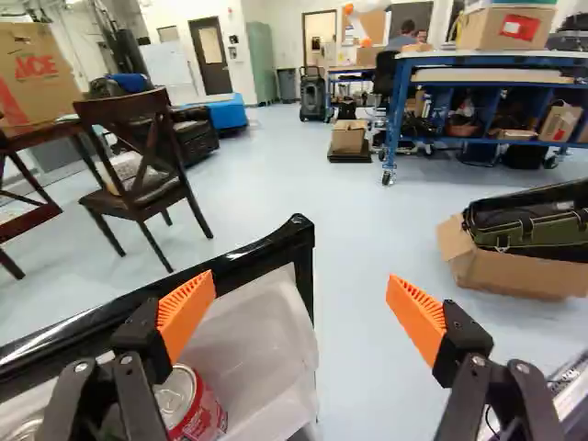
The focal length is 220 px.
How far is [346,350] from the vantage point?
0.904 m

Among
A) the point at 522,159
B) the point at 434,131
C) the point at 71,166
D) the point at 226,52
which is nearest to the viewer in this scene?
the point at 434,131

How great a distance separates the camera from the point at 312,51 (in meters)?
6.440

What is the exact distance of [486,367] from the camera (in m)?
0.100

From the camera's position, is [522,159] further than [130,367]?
Yes

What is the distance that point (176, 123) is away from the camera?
2726mm

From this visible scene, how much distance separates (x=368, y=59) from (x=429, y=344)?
4631 millimetres

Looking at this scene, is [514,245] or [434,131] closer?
[514,245]

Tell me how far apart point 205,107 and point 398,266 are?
3010 mm

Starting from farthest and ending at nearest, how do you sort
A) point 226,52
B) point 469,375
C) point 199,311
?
point 226,52, point 199,311, point 469,375

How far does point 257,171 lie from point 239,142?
1.346 metres

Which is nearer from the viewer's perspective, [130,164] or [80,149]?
[130,164]

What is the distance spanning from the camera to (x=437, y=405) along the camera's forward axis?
2.427 feet

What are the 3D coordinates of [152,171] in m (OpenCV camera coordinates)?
(-0.866, -0.338, 1.248)

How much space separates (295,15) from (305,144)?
5.412 metres

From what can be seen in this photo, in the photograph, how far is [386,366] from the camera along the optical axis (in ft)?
2.786

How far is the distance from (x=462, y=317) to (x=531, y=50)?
222.8 cm

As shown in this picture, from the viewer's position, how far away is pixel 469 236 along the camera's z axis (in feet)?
3.341

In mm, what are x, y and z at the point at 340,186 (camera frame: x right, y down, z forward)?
(355, -415, 2111)

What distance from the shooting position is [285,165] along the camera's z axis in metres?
2.619

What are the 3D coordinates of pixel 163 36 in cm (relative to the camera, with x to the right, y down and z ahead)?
(-389.3, -540.5, 590.9)

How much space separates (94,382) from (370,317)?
106.3 cm

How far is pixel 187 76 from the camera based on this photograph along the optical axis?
6.177m
